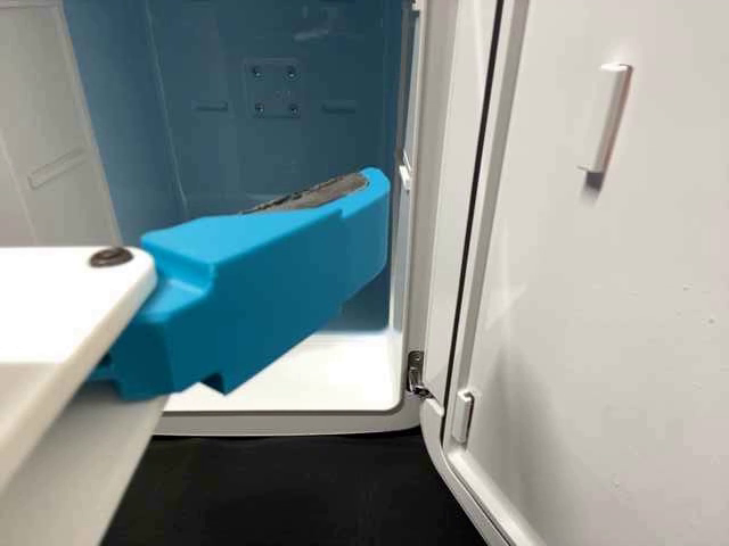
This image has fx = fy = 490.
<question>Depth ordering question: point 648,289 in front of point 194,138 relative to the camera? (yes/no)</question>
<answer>yes</answer>
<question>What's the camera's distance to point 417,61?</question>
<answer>24.6 centimeters</answer>
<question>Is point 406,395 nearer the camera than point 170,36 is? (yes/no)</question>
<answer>yes</answer>
